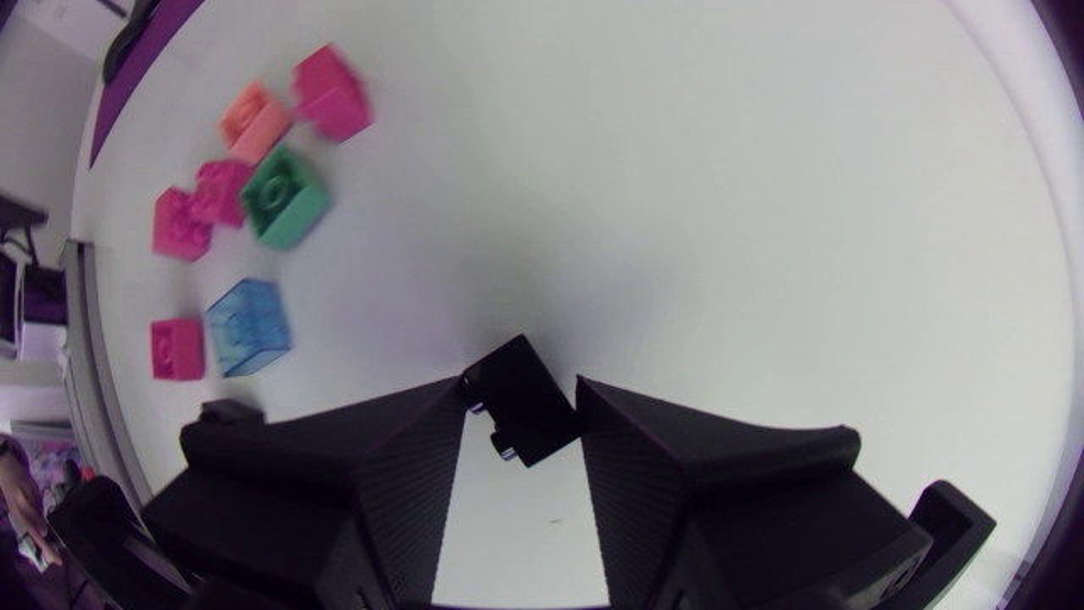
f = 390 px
open gripper how much for the small black brick? Give it in centimetres. -> 1.9
What would a ruler say the small black brick is, lengthwise? Give it in centimetres. -> 3.1
